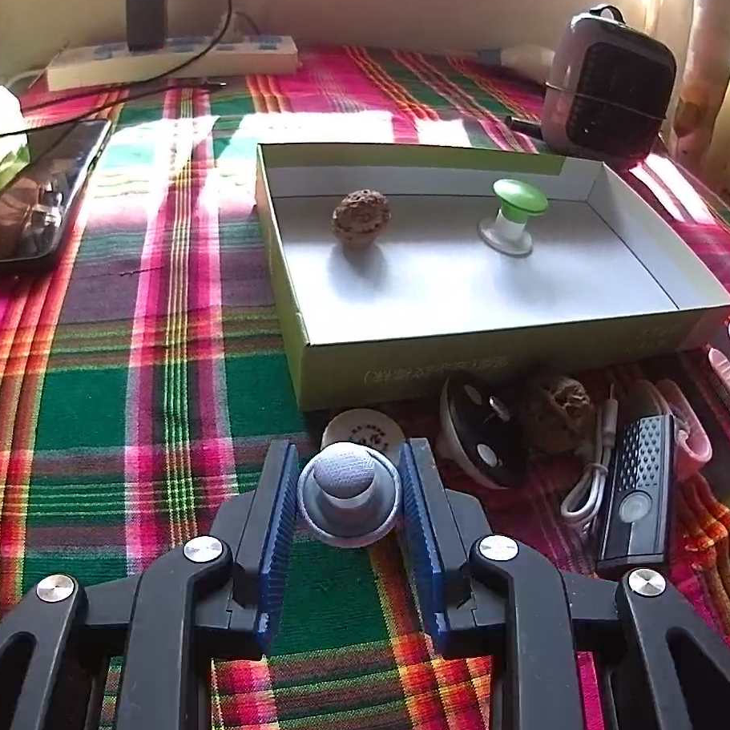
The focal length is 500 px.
Suppose the image is cut down the middle and the two halves trade places. Would the white power strip near (109, 63) then sit in the left-hand half?
no
If this photo were rotated 180 degrees, would the white power strip near (109, 63) end up to the left or right of the black remote near (635, 519)?
right
Using a camera frame where z increases straight out from the lens, is the z value of the black remote near (635, 519) larger than that of the white power strip near (109, 63)?
no
Exchanging the walnut near (363, 215) with the black remote near (635, 519), does the walnut near (363, 215) travel toward the image's right or left side?
right
First claim: the black remote near (635, 519) is closer to the camera than the white power strip near (109, 63). Second claim: the white power strip near (109, 63) is closer to the camera than the black remote near (635, 519). Which should be rejected, the first claim or the second claim?
the second claim
